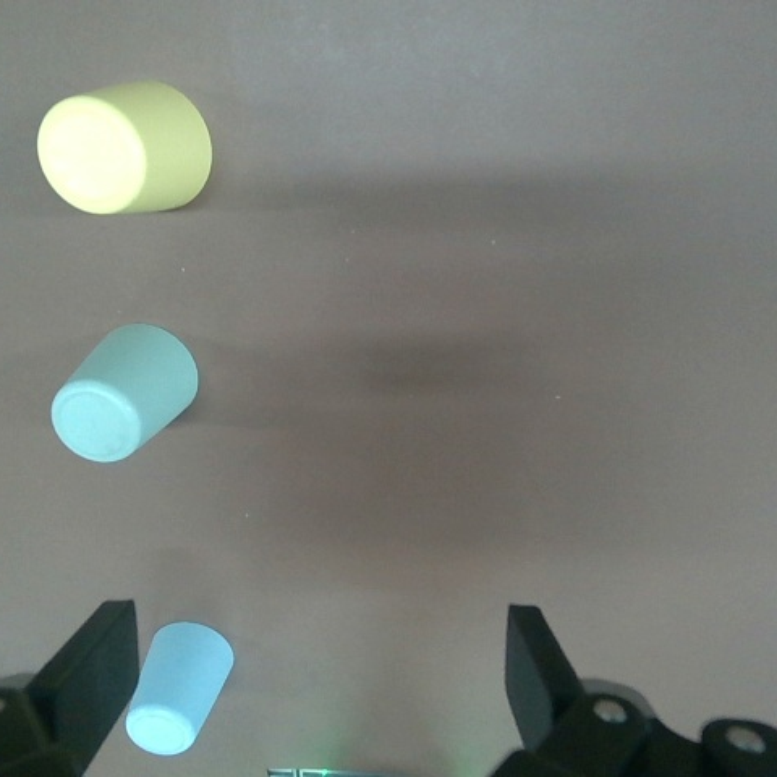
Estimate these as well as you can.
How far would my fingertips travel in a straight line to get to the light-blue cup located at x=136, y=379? About 10.7 in straight-line.
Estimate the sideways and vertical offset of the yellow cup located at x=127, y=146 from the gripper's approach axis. Shift 4.3 in left and 6.4 in up.
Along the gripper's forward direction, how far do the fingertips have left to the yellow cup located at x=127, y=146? 6.6 in forward.
